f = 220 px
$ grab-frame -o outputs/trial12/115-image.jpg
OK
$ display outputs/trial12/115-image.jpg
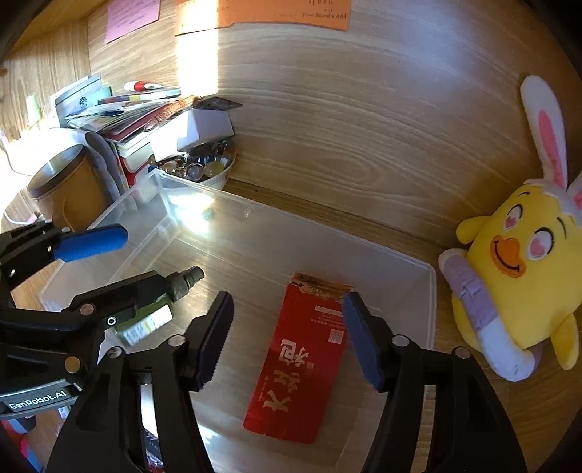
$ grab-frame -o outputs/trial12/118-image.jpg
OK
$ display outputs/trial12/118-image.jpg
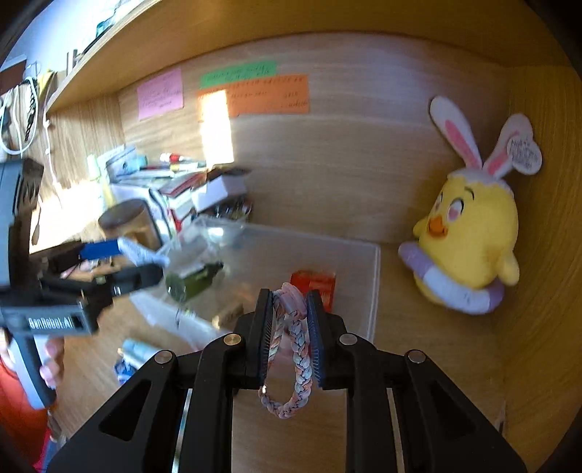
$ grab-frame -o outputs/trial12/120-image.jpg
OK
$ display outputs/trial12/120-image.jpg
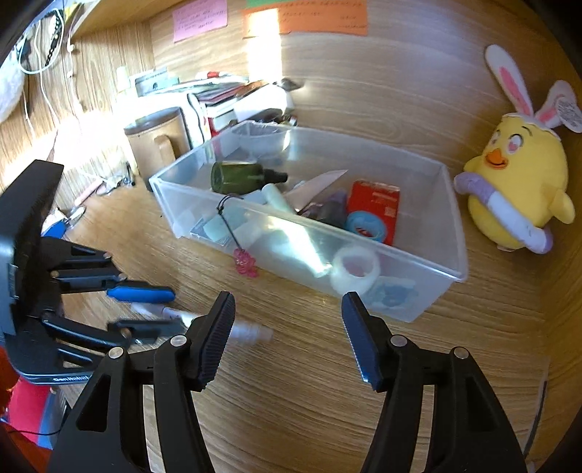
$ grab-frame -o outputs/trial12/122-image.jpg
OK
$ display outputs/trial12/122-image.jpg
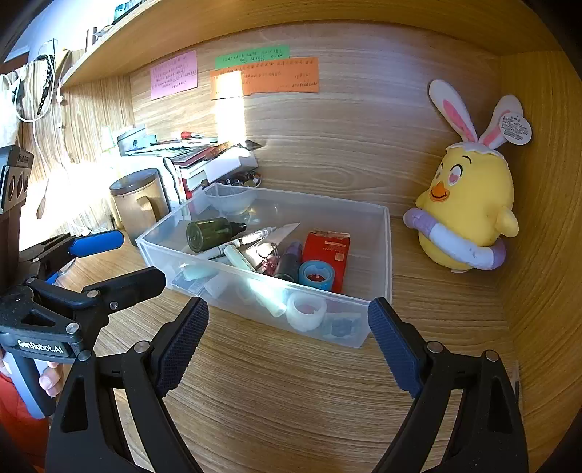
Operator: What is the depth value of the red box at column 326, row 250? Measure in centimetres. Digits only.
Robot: 27.0
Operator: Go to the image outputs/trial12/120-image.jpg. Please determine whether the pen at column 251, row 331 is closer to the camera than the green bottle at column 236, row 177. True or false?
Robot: True.
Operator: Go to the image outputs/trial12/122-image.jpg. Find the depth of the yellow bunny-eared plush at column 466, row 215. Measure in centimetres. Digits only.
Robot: 19.4
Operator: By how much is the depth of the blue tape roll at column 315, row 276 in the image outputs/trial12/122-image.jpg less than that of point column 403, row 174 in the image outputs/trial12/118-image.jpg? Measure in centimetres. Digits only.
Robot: 5.7
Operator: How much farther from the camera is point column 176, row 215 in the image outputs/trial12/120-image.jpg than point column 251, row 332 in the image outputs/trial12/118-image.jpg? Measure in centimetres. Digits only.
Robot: 12.0
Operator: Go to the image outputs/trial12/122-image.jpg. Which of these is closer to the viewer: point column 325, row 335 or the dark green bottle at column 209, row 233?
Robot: point column 325, row 335
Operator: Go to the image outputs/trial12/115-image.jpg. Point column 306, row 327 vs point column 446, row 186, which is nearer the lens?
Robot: point column 306, row 327
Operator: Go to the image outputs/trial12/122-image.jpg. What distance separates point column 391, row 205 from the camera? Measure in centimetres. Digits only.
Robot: 37.4
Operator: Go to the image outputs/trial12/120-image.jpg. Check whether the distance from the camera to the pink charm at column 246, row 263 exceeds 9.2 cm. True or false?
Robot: True.
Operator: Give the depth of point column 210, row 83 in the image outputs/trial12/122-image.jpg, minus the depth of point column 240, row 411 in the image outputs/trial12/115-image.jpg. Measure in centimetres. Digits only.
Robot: 20.8
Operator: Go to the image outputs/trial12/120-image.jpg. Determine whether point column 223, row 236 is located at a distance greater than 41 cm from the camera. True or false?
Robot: False.
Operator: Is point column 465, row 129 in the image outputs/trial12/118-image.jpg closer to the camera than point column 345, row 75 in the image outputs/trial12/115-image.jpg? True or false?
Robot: False.
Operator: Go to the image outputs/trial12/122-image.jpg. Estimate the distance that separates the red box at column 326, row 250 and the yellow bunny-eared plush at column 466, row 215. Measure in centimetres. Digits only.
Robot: 18.0
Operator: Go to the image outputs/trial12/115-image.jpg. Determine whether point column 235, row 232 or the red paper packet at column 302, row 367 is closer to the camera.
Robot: red paper packet at column 302, row 367
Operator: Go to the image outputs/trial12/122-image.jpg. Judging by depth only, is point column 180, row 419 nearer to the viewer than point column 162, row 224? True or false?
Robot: True.
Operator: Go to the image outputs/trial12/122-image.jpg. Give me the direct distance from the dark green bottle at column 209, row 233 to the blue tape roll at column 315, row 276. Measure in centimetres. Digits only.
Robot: 14.2
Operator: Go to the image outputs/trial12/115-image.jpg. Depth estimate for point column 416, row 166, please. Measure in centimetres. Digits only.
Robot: 20.3
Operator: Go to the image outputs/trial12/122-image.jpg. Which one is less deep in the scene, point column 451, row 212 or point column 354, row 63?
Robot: point column 451, row 212
